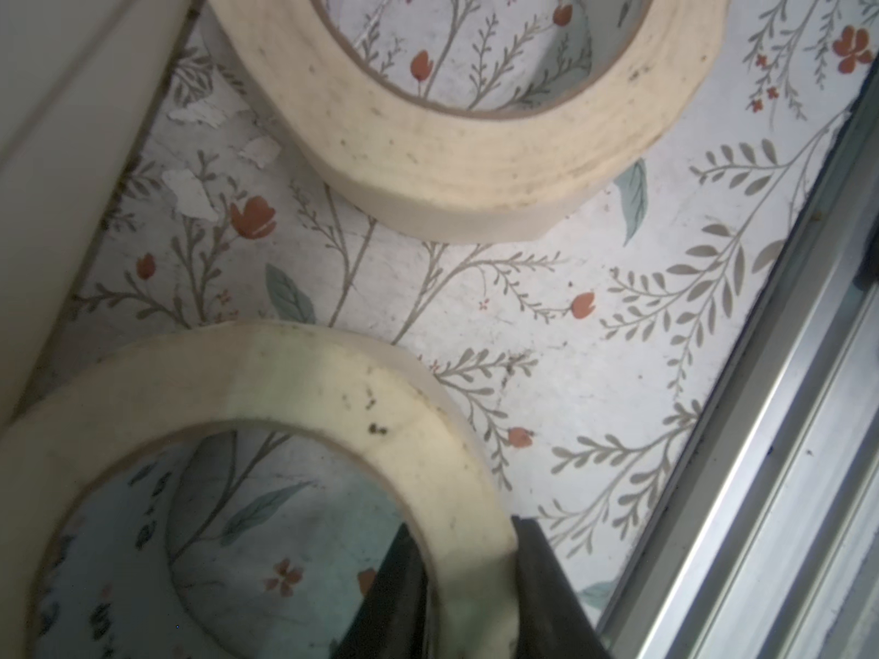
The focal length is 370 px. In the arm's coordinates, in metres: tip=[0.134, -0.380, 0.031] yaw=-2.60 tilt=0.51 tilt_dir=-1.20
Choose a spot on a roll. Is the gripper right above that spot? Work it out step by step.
Roll: pixel (460, 177)
Spot straight below the gripper: (465, 537)
Error right in the picture ≈ -0.002 m
Error up in the picture ≈ 0.082 m
Picture right, in the arm's axes = (cos(yaw), sin(yaw)) = (cos(-2.60), sin(-2.60)) = (-0.857, -0.516)
Picture up, in the arm's axes = (-sin(yaw), cos(yaw)) = (0.516, -0.857)
Move = error right × picture right + error up × picture up = -0.002 × (-0.857, -0.516) + 0.082 × (0.516, -0.857) = (0.044, -0.069) m
New position = tip + move = (0.134, -0.380) + (0.044, -0.069) = (0.178, -0.449) m
Length of the move = √(0.044² + (-0.069)²) = 0.082 m
Lined up (within 0.02 m)? 0.082 ≥ 0.02, so no
